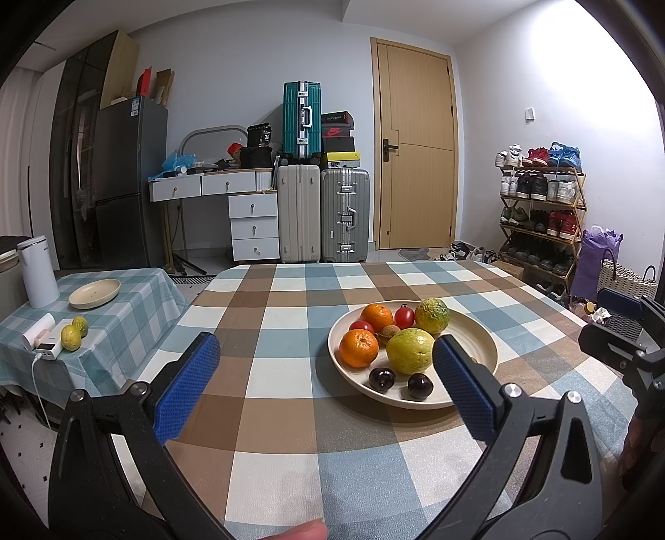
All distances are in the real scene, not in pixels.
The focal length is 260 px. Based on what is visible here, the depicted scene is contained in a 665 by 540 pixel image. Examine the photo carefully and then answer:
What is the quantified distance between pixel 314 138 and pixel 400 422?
6.106ft

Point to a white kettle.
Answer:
[38, 272]

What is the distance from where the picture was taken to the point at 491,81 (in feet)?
5.36

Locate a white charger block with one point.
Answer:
(50, 351)

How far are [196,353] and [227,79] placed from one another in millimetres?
2597

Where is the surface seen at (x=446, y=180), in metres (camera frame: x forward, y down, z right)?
(2.462, -0.856, 1.307)

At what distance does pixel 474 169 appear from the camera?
88.61 inches

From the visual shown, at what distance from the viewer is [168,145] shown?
1.91 m

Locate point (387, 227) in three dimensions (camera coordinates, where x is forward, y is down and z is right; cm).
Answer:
(252.1, -33.2, 62.1)

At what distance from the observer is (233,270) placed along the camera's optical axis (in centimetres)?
56.9

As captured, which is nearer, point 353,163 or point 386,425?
point 386,425

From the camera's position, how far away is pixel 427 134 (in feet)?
7.49

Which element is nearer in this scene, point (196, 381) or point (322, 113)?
point (196, 381)

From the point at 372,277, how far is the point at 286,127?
155.6cm

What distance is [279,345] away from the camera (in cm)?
30.4

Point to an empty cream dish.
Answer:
(94, 293)

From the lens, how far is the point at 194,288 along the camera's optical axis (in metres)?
1.61

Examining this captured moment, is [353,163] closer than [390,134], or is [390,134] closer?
[353,163]

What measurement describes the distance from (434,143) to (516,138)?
92.9 centimetres

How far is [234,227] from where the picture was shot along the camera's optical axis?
5.828 ft
